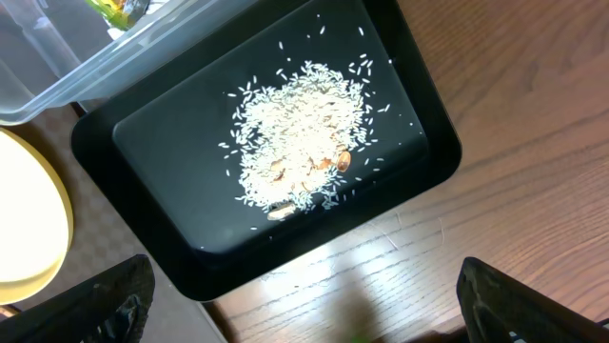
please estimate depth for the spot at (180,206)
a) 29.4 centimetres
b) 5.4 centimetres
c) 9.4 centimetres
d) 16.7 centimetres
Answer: a
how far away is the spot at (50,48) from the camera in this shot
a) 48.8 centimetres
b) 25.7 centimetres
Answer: b
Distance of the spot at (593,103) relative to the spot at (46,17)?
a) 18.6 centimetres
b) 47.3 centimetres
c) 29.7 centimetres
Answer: b
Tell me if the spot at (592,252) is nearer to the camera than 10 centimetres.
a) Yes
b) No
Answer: b
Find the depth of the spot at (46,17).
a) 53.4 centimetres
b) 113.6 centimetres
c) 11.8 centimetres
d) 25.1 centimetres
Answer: d
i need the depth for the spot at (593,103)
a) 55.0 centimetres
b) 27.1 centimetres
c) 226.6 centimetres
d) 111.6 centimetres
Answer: b
